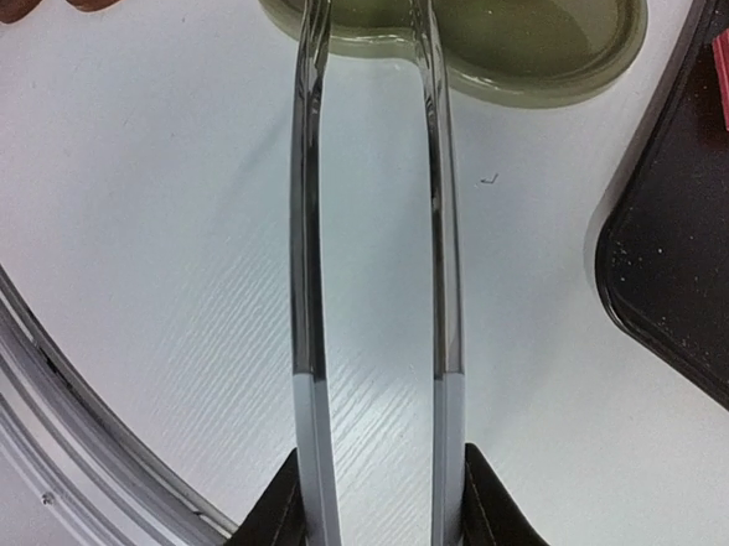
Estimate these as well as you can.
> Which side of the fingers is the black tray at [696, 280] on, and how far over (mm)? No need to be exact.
Right 176 mm
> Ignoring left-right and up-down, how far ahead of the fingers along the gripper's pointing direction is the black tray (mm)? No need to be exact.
Around 107 mm
